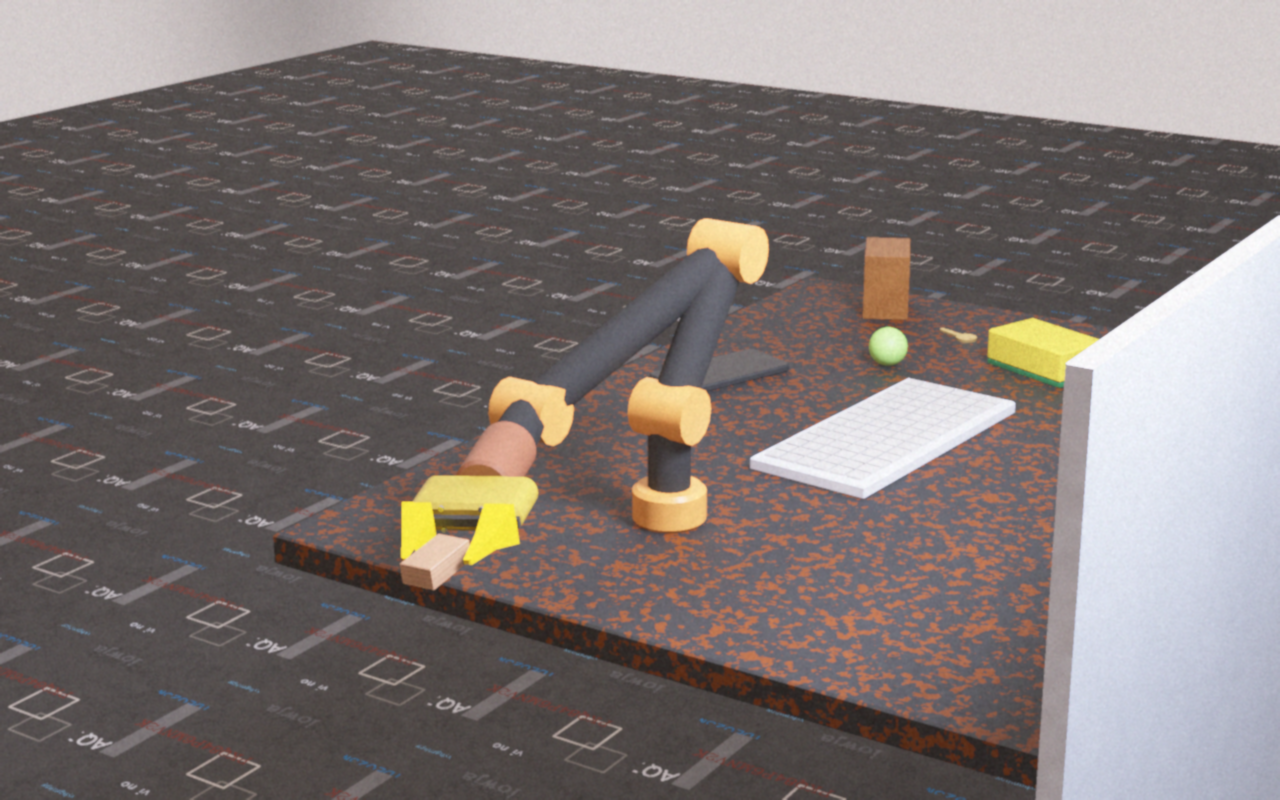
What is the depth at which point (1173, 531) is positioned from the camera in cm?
158.7

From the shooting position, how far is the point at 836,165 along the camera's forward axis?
623.0 cm

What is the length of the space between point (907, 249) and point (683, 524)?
748mm

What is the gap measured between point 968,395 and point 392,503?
634 millimetres

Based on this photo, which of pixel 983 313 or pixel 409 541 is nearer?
pixel 409 541

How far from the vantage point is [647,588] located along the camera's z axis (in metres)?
1.760

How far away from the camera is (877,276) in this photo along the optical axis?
247.2cm

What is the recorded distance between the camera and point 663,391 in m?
1.848

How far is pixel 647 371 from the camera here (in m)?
2.307

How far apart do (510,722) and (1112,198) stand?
3.433 metres

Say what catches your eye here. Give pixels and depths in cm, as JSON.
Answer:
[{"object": "ball", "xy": [888, 346], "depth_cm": 229.8}, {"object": "keyboard", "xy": [882, 437], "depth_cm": 205.7}]

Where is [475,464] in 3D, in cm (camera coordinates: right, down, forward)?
(-13.6, 5.4, 170.7)

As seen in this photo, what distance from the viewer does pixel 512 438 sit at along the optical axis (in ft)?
5.735

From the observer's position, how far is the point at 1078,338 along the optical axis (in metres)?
2.284

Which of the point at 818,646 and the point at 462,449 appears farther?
the point at 462,449

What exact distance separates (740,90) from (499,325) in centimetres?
288.7

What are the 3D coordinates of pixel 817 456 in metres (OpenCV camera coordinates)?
(0.173, 0.055, 2.007)

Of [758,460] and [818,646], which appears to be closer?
[818,646]
